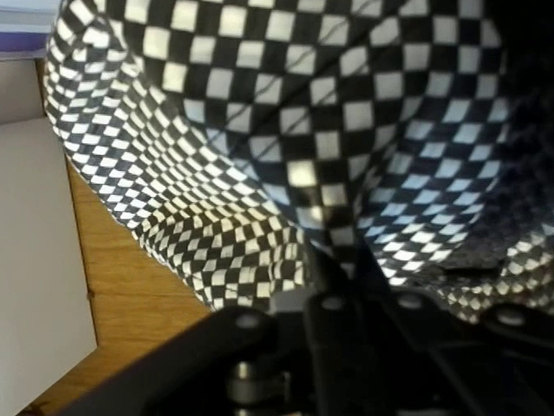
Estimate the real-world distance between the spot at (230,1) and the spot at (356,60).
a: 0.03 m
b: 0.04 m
a
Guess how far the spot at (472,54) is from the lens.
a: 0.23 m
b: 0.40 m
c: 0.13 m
c
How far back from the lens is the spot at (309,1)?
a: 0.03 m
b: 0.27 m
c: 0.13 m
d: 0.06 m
c
